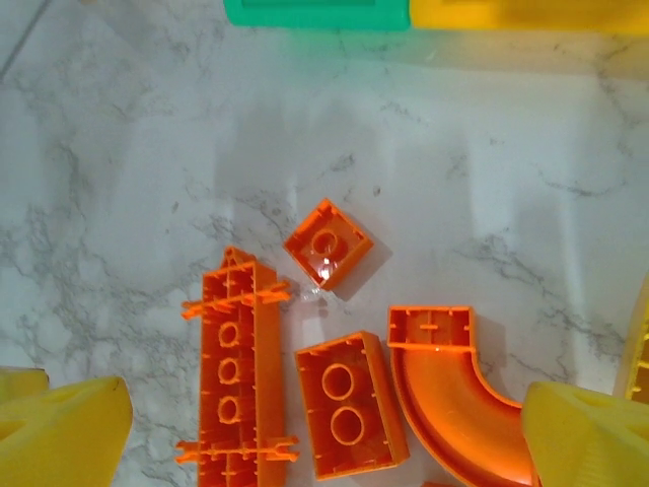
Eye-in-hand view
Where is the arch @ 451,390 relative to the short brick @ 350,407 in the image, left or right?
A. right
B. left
A. right
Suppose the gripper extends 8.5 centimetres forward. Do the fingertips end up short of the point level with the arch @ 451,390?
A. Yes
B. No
B. No
